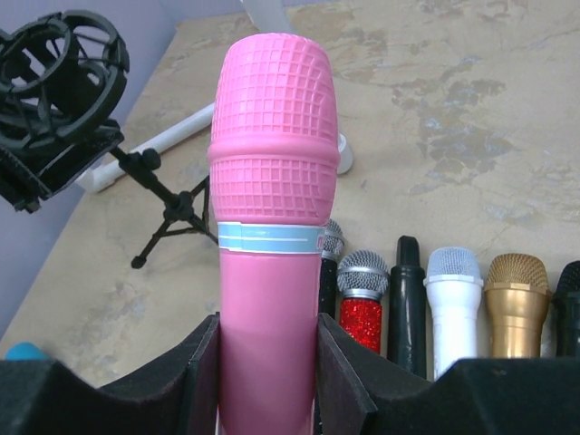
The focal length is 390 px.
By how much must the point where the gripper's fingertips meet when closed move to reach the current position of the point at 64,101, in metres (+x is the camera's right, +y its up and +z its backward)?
(-0.127, 0.107, -0.084)

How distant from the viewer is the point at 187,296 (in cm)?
48.7

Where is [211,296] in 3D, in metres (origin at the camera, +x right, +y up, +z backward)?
(-0.096, -0.096, -0.474)

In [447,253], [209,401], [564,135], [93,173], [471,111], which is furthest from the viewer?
[93,173]

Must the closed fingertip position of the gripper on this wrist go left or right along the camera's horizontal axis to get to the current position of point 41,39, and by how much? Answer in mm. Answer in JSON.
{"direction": "left", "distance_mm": 145}

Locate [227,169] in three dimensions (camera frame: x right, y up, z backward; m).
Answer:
(-0.019, 0.015, -0.121)

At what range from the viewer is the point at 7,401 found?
31 mm

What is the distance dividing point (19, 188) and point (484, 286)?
39.2cm

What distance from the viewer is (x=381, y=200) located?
44.9 centimetres

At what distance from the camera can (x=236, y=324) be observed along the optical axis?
121 mm

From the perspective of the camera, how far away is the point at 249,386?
0.119 meters

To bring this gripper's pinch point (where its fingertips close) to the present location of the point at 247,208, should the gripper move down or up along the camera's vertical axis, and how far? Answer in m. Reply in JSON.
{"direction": "up", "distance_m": 0.040}

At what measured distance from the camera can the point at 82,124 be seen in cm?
22.4

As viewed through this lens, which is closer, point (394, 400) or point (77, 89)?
point (394, 400)

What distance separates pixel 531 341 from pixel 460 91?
29.9 cm

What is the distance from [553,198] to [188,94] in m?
0.553

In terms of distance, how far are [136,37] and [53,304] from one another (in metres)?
0.506

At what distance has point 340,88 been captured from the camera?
55.1cm

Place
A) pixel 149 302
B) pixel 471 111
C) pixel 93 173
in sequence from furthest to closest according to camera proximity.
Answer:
pixel 93 173, pixel 149 302, pixel 471 111

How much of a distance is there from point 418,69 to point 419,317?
329 mm

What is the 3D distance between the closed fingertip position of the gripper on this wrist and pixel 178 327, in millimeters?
363

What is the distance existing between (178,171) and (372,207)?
0.305 meters

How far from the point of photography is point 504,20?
0.500 metres

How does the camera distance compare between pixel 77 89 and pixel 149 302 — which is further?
pixel 149 302

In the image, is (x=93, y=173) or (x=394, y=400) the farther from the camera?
(x=93, y=173)

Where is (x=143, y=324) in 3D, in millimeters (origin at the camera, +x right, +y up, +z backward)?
(-187, -137, -491)

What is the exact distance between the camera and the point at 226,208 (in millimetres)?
123
